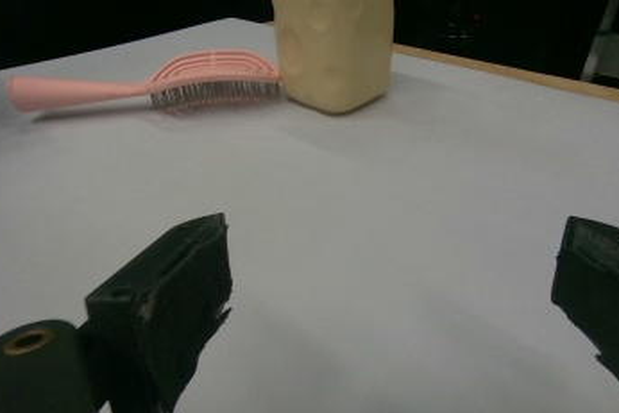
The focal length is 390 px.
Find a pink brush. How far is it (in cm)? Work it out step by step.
Location: (208, 77)
Edges: (14, 103), (277, 69)
Apparent span = sqrt((277 - 14)**2 + (103 - 69)**2) = 265 px
Physical span ~ 22.1 cm
Depth = focal length * physical span / apparent span = 390 * 22.1 / 265 = 32.5 cm
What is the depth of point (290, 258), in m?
0.208
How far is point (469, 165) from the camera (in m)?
0.277
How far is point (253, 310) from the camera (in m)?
0.182
